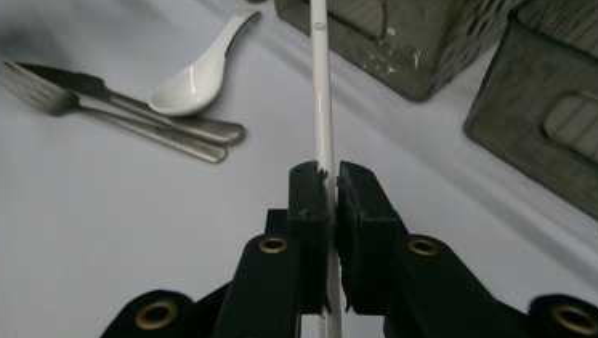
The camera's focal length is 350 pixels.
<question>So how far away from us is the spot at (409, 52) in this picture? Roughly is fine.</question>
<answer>approx. 8 inches</answer>
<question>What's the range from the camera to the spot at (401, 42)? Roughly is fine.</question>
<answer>approx. 8 inches</answer>
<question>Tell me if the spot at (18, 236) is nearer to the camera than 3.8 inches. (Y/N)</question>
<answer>N</answer>
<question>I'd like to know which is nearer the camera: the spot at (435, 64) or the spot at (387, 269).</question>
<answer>the spot at (387, 269)</answer>
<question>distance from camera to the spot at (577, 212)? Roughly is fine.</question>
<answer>approx. 7 inches</answer>
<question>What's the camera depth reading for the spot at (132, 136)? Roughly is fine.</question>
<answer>approx. 9 inches</answer>
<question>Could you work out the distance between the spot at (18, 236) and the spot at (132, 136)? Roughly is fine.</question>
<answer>approx. 3 inches</answer>
